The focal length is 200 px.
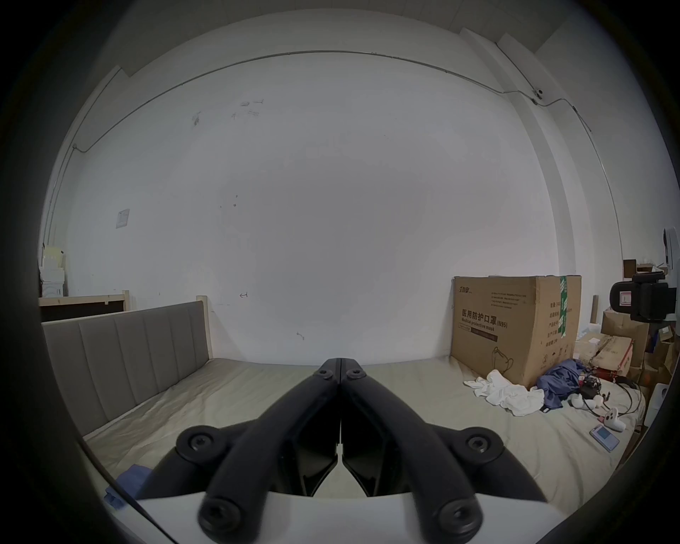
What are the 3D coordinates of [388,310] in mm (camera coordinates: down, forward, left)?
(209, 1092, -268)

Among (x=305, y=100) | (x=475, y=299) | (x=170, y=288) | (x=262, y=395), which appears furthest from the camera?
(x=305, y=100)

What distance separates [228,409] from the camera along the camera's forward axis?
0.545 metres

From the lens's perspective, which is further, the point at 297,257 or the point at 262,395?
the point at 297,257

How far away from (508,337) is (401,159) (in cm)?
116.9

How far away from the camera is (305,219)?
1.089 metres

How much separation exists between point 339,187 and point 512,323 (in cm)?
112.2

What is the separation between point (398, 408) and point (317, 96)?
1.751 meters

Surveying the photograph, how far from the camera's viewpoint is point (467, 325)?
0.945 m

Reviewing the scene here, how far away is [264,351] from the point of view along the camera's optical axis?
1055 millimetres

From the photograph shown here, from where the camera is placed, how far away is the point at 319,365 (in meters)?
1.059

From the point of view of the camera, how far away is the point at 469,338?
3.015 feet

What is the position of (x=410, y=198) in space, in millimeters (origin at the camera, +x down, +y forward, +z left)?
(-452, 1118, -421)

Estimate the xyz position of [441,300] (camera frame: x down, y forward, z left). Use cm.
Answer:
(17.0, 110.7, -60.9)

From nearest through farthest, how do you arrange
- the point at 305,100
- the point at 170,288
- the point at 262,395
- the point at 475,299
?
the point at 262,395
the point at 475,299
the point at 170,288
the point at 305,100

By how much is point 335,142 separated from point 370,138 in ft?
0.764

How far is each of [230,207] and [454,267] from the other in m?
1.429

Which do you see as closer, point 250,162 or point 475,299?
point 475,299

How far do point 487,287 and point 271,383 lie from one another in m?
1.117

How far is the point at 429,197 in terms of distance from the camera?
3.686 feet

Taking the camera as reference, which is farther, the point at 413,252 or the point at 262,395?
the point at 413,252

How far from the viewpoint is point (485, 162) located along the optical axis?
3.787ft

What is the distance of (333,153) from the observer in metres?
1.110
